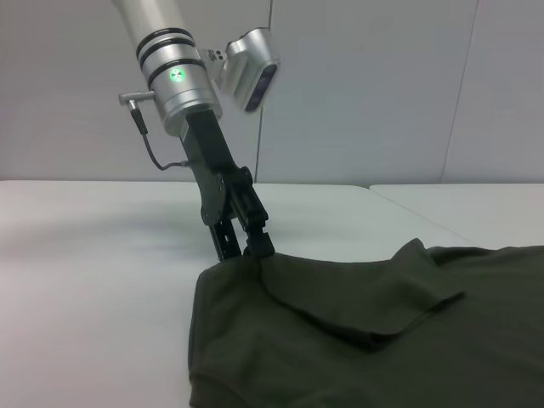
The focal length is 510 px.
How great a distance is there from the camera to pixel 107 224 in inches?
24.39

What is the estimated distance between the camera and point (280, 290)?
46.9 centimetres

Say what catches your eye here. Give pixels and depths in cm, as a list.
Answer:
- cloth (382,341): 40.7 cm
- pale wall (365,85): 91.7 cm

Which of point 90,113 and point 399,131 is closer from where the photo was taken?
point 90,113

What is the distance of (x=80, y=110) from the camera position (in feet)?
2.498

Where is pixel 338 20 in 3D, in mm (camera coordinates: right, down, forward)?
(102, -306, 861)

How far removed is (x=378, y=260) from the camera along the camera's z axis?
598 millimetres

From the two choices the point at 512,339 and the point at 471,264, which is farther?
the point at 471,264

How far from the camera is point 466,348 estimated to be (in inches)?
16.26

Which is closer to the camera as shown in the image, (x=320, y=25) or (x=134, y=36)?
(x=134, y=36)

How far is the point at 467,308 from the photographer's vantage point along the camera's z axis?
48.2cm

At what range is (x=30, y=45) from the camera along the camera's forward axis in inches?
27.98

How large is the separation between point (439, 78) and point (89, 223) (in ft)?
2.231

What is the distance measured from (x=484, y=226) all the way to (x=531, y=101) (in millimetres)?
426

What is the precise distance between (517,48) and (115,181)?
78.7 cm

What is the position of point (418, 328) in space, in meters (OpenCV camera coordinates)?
(0.118, 0.103, 0.434)

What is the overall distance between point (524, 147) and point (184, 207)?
758mm

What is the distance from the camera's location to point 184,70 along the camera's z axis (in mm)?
533
